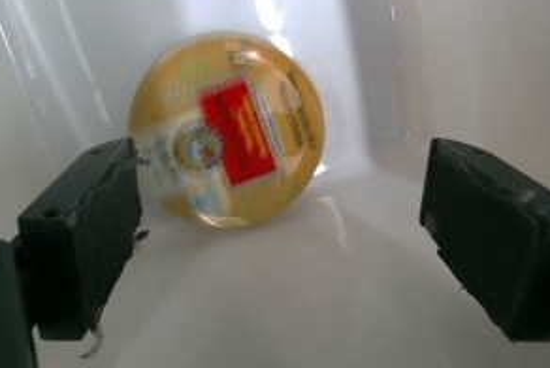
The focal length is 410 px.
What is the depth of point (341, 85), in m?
0.173
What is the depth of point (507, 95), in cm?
18.5
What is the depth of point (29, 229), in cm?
6.6
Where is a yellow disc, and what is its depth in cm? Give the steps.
Location: (226, 129)
Opposite edges: (130, 129), (323, 129)
Size in pixels = 323 − 130 = 193 px
Actual size ≈ 7.2 cm
Distance = focal length × actual size / size in pixels = 410 × 7.2 / 193 = 15.3 cm
